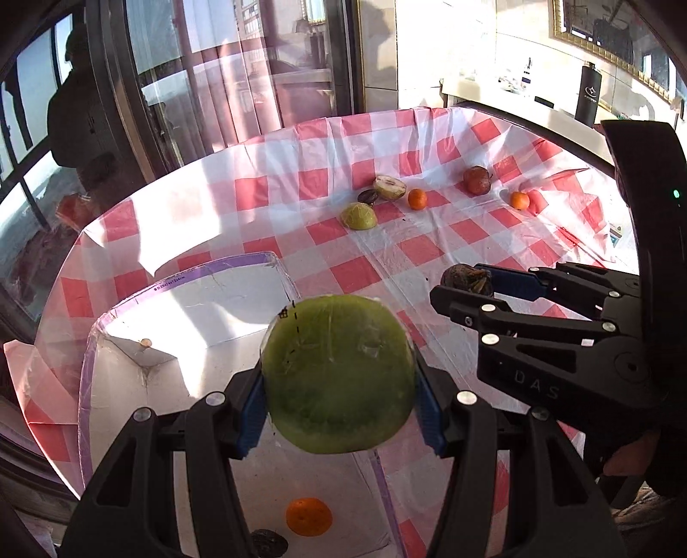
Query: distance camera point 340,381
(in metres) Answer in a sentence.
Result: Point 340,381 lies at roughly 0.087 metres from the camera.
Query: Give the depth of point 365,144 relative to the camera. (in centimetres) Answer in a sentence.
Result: Relative to the camera, point 365,144 sits at a depth of 44.7 centimetres.
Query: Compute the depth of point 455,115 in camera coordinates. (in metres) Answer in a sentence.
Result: Point 455,115 sits 0.472 metres from the camera.
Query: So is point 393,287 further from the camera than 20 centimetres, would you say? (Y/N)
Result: Y.
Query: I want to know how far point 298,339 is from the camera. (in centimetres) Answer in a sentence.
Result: Point 298,339 appears at a camera distance of 9.1 centimetres.
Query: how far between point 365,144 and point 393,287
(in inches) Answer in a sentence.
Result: From point 365,144 to point 393,287 it is 11.1 inches.
